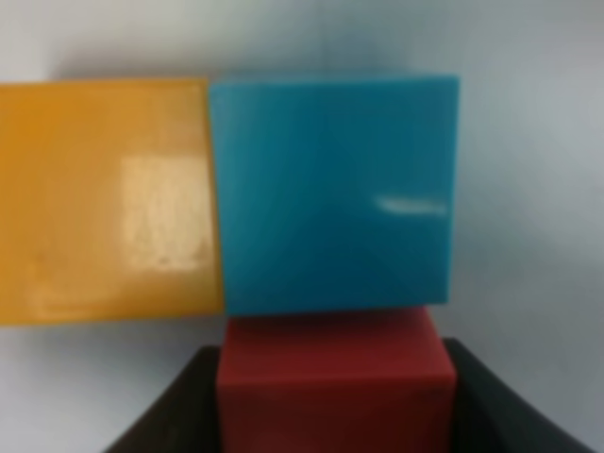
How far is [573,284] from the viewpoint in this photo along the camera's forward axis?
13.4 cm

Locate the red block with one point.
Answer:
[331, 381]

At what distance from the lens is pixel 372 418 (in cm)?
11.1

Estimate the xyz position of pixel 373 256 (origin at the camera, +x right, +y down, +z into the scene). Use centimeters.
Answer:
(1.2, 0.5, 10.3)

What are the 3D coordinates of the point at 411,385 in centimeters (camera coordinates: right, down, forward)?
(2.0, 3.0, 10.9)

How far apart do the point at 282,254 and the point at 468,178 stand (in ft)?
0.17

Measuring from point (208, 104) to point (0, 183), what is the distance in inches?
1.46

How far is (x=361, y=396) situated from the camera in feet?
0.36

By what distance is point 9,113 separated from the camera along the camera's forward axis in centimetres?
9.5

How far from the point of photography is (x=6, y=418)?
0.14 m

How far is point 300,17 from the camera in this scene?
125 millimetres

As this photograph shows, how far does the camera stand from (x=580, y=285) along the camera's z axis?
135 millimetres

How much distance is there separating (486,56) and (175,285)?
0.08m

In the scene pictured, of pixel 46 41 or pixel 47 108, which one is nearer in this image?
pixel 47 108

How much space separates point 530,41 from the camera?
4.88 inches

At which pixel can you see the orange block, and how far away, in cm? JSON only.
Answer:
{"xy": [109, 198], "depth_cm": 9.9}

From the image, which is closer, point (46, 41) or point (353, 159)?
point (353, 159)

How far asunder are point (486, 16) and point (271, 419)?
0.09 metres

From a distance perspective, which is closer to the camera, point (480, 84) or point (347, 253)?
point (347, 253)
